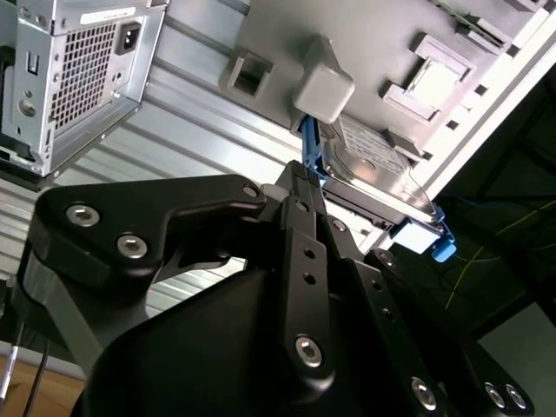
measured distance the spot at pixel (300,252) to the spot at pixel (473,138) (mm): 344
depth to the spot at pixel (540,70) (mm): 320
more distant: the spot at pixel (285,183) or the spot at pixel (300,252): spot at pixel (285,183)
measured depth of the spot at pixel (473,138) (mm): 361
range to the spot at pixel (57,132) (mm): 241
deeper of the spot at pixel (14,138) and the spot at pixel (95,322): spot at pixel (14,138)
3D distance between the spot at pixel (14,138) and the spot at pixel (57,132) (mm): 42
